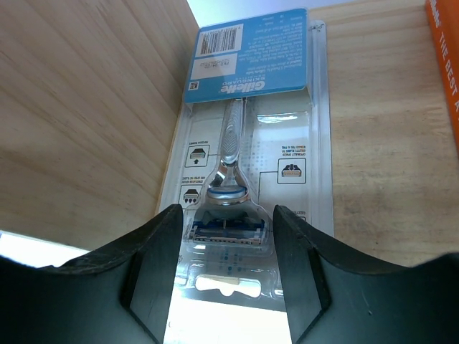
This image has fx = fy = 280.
What is the distance that the fingertips are from the orange box near <447, 31>? Reply in plain English.
Measured at the fingertips, my distance to the orange box near <447, 31> is 15.7 cm.

